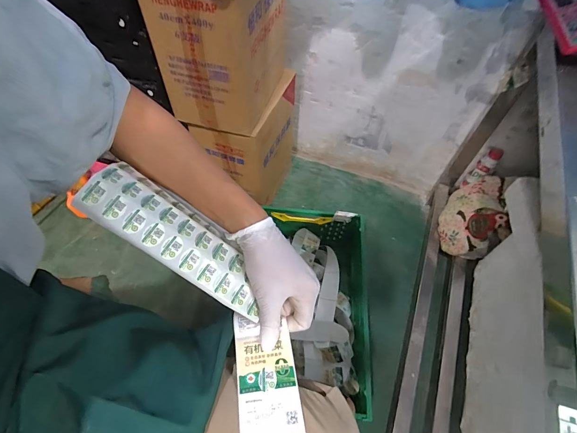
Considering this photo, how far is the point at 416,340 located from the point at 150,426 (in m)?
0.867

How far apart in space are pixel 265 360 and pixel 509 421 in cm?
65.1

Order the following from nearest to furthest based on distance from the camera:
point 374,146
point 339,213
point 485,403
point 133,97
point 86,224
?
point 133,97, point 485,403, point 339,213, point 86,224, point 374,146

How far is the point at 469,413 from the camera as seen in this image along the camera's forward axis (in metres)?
0.799

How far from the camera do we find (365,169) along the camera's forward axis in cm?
148.4

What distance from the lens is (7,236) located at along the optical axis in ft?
0.712

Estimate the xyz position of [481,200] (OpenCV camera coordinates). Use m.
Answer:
(0.631, -0.049, 1.087)

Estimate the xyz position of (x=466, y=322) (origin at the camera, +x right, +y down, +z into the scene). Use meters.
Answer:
(0.553, 0.335, 1.005)

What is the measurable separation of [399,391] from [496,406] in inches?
9.29

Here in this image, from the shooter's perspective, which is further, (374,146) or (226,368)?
(374,146)

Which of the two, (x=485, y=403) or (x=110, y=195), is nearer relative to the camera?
(x=110, y=195)

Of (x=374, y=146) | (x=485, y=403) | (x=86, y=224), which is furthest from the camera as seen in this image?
(x=374, y=146)

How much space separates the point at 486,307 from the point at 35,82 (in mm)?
1071

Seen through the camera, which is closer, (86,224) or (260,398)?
(260,398)

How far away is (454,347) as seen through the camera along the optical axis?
102.0 cm

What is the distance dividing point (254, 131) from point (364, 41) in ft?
1.526

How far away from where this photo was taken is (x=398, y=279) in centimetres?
122.3

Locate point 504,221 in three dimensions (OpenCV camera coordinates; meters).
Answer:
(0.656, 0.020, 1.005)

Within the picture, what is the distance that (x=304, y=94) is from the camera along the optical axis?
4.181ft

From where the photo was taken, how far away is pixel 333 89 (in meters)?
1.232

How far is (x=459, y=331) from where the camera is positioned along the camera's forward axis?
1034 mm

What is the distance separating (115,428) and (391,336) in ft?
3.411

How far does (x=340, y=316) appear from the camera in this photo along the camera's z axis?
101.0 cm
